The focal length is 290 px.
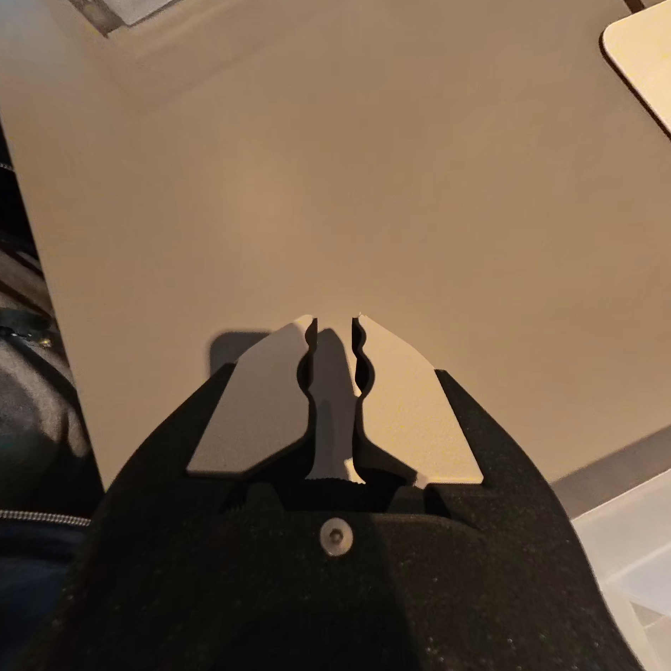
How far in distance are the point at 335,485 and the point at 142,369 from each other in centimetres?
14.7

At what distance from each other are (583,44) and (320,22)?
0.841 ft

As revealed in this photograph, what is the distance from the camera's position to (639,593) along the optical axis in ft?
0.437

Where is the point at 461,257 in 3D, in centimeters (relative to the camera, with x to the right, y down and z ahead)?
(9.9, -6.1, 22.5)

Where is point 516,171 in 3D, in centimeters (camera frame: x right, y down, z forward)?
(15.5, -14.0, 24.6)

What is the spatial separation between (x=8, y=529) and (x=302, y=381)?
0.627 feet

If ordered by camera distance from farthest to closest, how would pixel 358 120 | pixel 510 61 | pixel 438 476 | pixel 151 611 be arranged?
pixel 510 61, pixel 358 120, pixel 438 476, pixel 151 611

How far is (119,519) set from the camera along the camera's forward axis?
0.054 m

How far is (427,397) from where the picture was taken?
0.278ft

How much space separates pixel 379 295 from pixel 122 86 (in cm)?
25.8

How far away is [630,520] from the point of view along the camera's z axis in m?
0.188

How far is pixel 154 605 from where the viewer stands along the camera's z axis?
0.136 feet

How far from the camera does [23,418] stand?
160mm

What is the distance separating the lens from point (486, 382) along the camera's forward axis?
20.8 centimetres

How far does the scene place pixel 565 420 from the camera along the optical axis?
209 mm

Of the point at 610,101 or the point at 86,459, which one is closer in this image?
the point at 86,459

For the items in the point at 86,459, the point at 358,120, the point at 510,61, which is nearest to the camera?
the point at 86,459

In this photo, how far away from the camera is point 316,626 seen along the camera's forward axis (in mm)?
40

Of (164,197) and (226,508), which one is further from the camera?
(164,197)

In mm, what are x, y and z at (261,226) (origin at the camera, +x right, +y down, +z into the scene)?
(-55, -82, 213)

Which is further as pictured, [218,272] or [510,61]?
[510,61]

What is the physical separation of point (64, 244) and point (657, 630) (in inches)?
18.36

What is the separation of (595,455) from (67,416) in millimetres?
358
